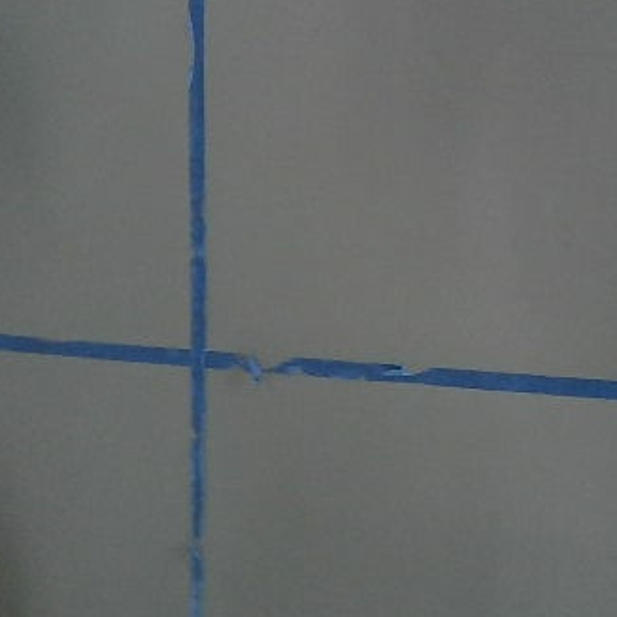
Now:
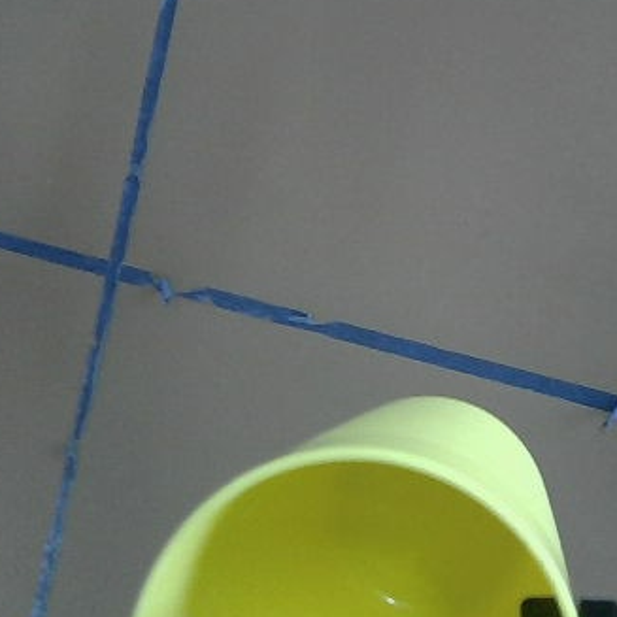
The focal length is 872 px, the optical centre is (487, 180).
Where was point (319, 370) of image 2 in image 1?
[425, 422]
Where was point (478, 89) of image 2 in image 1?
[529, 100]
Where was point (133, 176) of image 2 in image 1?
[197, 259]
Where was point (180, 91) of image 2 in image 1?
[229, 166]
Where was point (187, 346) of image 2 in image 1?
[287, 423]
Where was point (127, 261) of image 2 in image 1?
[209, 346]
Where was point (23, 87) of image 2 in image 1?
[76, 195]
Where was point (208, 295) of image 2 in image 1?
[298, 365]
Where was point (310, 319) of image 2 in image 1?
[405, 371]
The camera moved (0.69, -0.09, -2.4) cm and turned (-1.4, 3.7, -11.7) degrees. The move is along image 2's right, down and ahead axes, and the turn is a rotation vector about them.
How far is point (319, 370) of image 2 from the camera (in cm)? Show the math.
In image 1: (425, 422)
Lens distortion: small
With the camera's turn undone = (425, 422) rotated by (1.4, -3.7, 11.7) degrees = (323, 378)
Shift in y = 378 - 370 = 8 px, too small to triangulate
Estimated depth ~ 49.2 cm
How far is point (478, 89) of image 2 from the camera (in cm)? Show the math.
In image 1: (529, 100)
Lens distortion: small
With the camera's turn undone = (529, 100) rotated by (1.4, -3.7, 11.7) degrees = (491, 83)
Shift in x = 491 - 478 = 13 px
Pixels from centre = 491 - 487 = 4 px
Depth = (focal length * move right - pixels from centre * move ahead) / shift = (872 * 0.69 - 4 * (-2.4)) / 13 = (601.68 - (-9.6)) / 13 = 611.28 / 13 = 47.0 cm
